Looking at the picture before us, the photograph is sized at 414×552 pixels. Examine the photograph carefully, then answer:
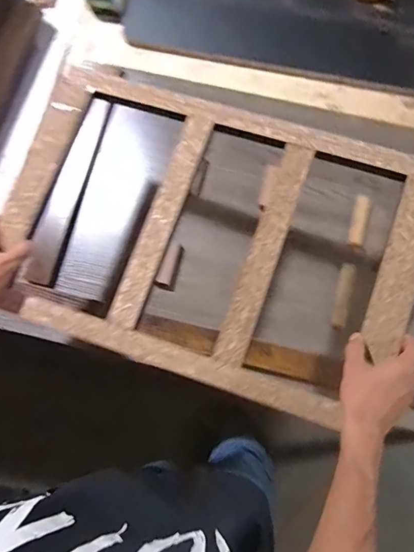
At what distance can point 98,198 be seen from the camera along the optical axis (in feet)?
2.618

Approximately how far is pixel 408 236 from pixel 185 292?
37.9cm

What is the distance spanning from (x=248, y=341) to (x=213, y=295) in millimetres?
230

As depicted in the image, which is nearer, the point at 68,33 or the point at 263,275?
the point at 263,275

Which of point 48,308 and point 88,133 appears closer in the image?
point 48,308

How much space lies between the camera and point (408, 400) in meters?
0.416

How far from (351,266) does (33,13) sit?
817mm

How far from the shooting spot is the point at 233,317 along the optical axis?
0.514m

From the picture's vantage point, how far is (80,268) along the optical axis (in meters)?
0.769

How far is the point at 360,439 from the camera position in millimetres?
390

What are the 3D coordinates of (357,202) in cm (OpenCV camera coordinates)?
(27.3, -13.2, 72.1)

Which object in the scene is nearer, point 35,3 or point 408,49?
point 408,49

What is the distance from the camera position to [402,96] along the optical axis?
0.788m

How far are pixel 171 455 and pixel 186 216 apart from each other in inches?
21.46

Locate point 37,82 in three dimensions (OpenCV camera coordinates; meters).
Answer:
(-0.336, -0.384, 0.885)

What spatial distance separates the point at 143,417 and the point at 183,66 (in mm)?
758

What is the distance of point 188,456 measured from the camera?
902 mm

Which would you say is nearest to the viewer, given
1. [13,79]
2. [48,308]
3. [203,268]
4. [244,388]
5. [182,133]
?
[244,388]

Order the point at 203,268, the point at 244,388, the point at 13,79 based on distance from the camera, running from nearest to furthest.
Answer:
the point at 244,388, the point at 203,268, the point at 13,79

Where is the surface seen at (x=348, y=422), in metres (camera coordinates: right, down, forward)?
(0.150, 0.156, 0.402)

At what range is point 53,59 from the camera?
89.3 centimetres

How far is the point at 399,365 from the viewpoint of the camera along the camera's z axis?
16.39 inches

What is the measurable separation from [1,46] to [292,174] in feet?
2.172
